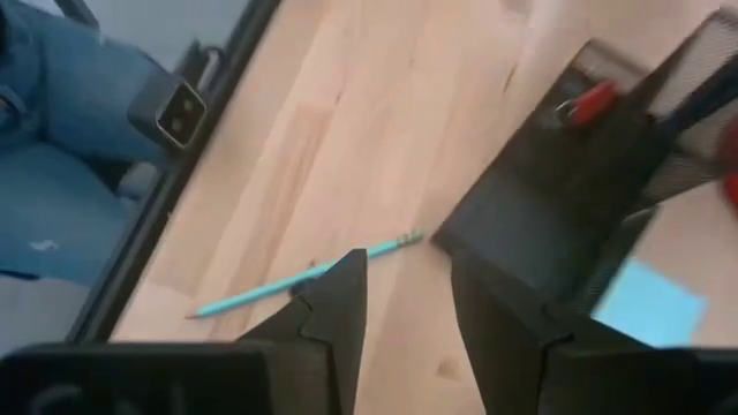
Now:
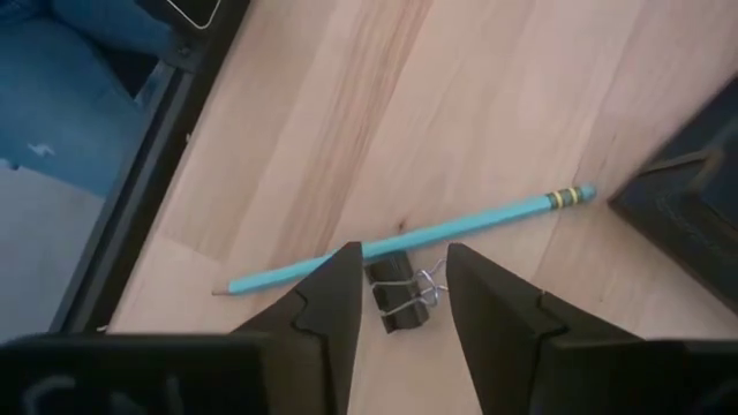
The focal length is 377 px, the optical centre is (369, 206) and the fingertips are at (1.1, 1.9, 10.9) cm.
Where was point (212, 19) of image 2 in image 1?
[191, 140]
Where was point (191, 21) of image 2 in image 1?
[177, 142]
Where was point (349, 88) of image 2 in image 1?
[279, 181]
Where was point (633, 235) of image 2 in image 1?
[445, 259]
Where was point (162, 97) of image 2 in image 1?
[153, 189]
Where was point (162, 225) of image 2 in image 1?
[149, 275]
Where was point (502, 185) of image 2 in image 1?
[371, 234]
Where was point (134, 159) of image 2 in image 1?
[131, 231]
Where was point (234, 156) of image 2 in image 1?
[202, 226]
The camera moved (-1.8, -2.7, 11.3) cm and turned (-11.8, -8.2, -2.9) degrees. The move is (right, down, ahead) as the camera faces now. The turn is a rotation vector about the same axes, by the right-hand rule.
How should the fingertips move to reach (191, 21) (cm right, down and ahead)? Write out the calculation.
In image 1: (177, 142)
Lens distortion: small
Without the rotation = (177, 142) rotated by (11.8, 8.2, 2.9) degrees = (237, 56)
Parallax in x = 237 - 191 = 46 px
Pixels from centre = 237 - 369 = -132 px
Depth = (focal length * move right - pixels from centre * move ahead) / parallax = (377 * (-1.8) - (-132) * 11.3) / 46 = (-678.6 - (-1491.6)) / 46 = 813 / 46 = 17.7 cm
Right of the camera ≈ -8.4 cm
Down from the camera ≈ -8.8 cm
From the fingertips = (right, down, depth) - fingertips = (-8.4, -8.8, 17.7) - (1.1, 1.9, 10.9) = (-9.5, -10.7, 6.8) cm
Would the fingertips close on that exact spot? no
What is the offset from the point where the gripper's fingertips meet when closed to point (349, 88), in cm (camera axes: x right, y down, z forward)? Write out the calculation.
In image 1: (279, 181)
Lens distortion: small, but the point shifts too little to triangulate reliably
Depth by eye ≈ 18.6 cm
Right of the camera = (x - centre x) * depth / focal length = (349 - 369) * 18.6 / 377 = -1.0 cm
Down from the camera = (y - centre y) * depth / focal length = (88 - 206) * 18.6 / 377 = -5.8 cm
From the fingertips = (right, down, depth) - fingertips = (-1.0, -5.8, 18.6) - (1.1, 1.9, 10.9) = (-2.1, -7.7, 7.7) cm
Would the fingertips close on that exact spot? no
